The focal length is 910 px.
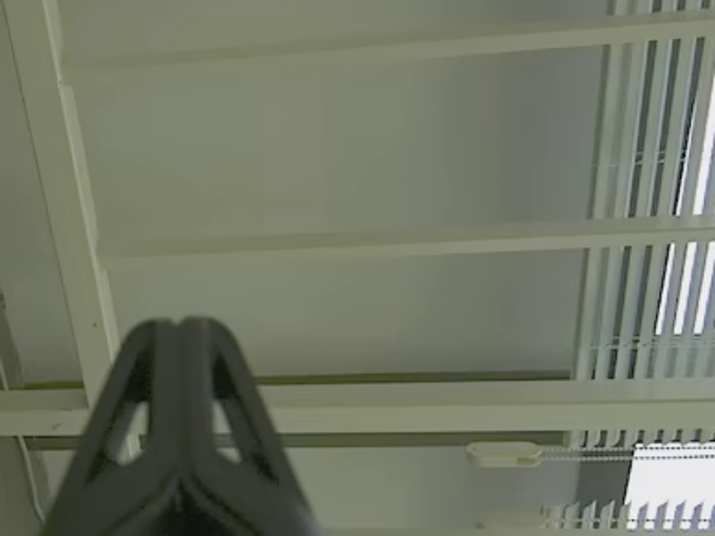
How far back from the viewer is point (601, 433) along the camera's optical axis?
107.3 cm

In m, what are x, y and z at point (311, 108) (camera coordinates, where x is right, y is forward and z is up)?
(-0.050, 0.961, 0.168)

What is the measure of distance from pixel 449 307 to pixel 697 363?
26.1 centimetres

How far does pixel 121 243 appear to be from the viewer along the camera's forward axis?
2.867ft

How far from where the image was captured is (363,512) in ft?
4.042

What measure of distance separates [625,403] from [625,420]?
17mm

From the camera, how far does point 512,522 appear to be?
1.171 metres

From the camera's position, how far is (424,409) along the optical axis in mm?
980

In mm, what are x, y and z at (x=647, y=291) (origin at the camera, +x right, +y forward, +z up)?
(289, 1012, -24)

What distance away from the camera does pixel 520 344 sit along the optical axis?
1077 millimetres

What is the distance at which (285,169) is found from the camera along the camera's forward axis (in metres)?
0.986

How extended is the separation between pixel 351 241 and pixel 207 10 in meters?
0.303

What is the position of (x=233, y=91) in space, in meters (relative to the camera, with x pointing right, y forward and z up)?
(-0.130, 0.946, 0.186)

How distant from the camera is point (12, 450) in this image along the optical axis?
3.571 feet

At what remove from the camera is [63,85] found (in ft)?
2.517
